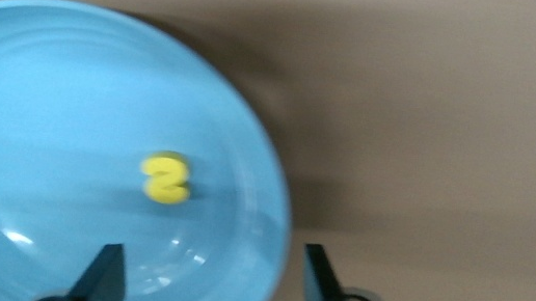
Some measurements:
To be level with the blue plate located at (18, 114), the gripper must still advance 2 cm.
The end effector points straight at the blue plate located at (18, 114) after shifting 9 cm left and 6 cm up.
